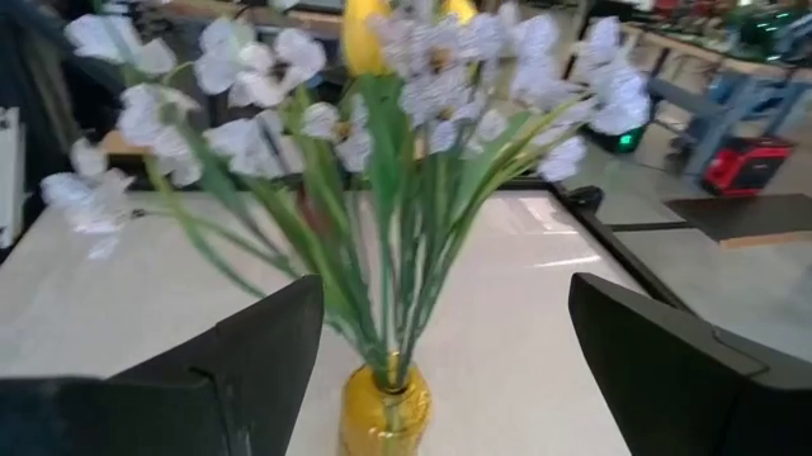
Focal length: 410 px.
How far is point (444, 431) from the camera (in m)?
0.342
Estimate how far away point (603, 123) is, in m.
0.198
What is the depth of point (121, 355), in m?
0.353
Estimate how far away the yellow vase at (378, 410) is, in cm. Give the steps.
Actual size: about 6.0 cm
Opposite edges: (340, 410), (429, 410)
Size in the image = 429 - 340 = 89 px
Distance = focal length * actual size / size in the image = 410 * 6.0 / 89 = 27.6 cm
